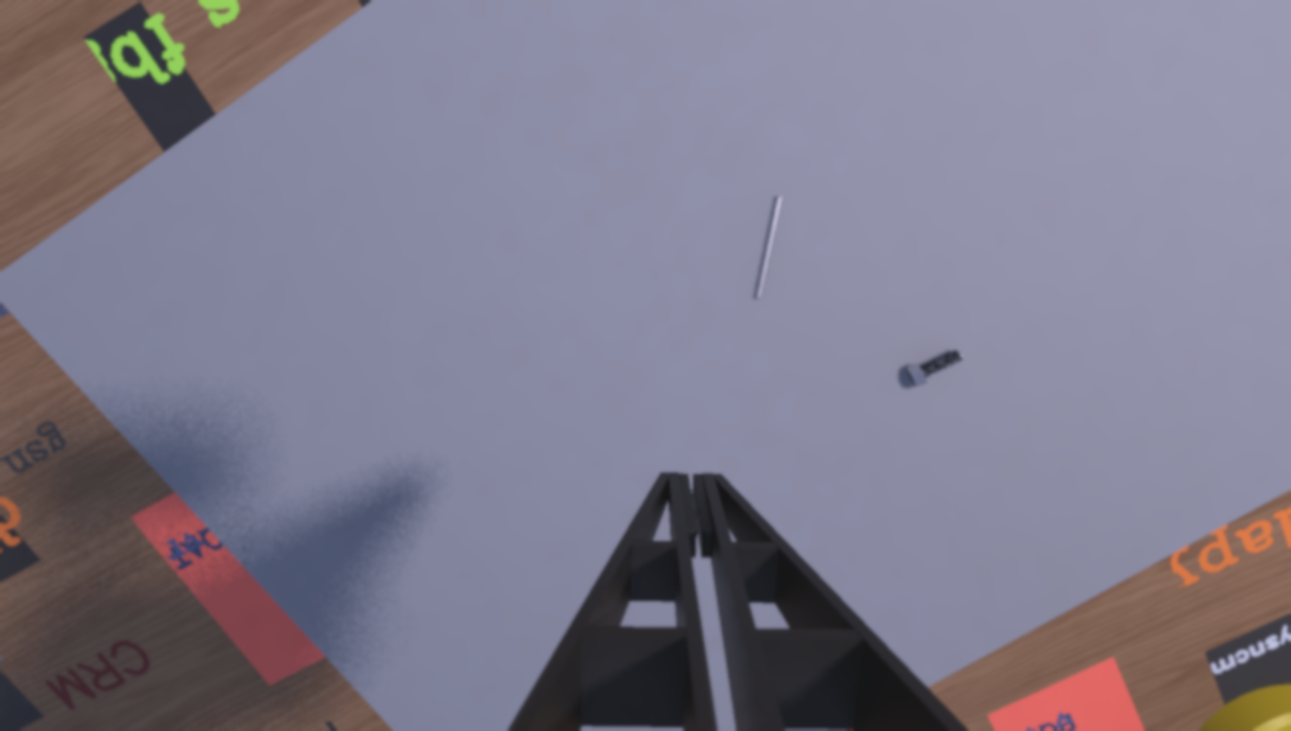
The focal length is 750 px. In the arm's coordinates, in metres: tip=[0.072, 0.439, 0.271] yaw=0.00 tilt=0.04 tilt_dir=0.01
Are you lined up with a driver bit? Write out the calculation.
Driver bit: pixel (769, 247)
Spot straight below the gripper: (645, 293)
Gap right in the image ≈ 0.051 m
Gap up in the image ≈ 0.021 m
Image right, in the arm's axes = (cos(yaw), sin(yaw)) = (cos(0.00), sin(0.00)) = (1.000, 0.000)
Image up, in the arm's axes = (-sin(yaw), cos(yaw)) = (0.000, 1.000)
Move = gap right × image right + gap up × image up = 0.051 × (1.000, 0.000) + 0.021 × (0.000, 1.000) = (0.051, 0.021) m
Goal = tip + move = (0.072, 0.439) + (0.051, 0.021) = (0.123, 0.460) m
Distance to move = √(0.051² + 0.021²) = 0.055 m
Lined up (within 0.02 m)? 0.055 ≥ 0.02, so no
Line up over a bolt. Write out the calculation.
Bolt: pixel (932, 367)
Spot straight below the gripper: (645, 293)
Gap right in the image ≈ 0.124 m
Gap up in the image ≈ -0.029 m
Image right, in the arm's axes = (cos(yaw), sin(yaw)) = (cos(0.00), sin(0.00)) = (1.000, 0.000)
Image up, in the arm's axes = (-sin(yaw), cos(yaw)) = (0.000, 1.000)
Move = gap right × image right + gap up × image up = 0.124 × (1.000, 0.000) + (-0.029) × (0.000, 1.000) = (0.124, -0.029) m
Goal = tip + move = (0.072, 0.439) + (0.124, -0.029) = (0.196, 0.410) m
Distance to move = √(0.124² + (-0.029)²) = 0.127 m
Lined up already (within 0.02 m)? 0.127 ≥ 0.02, so no
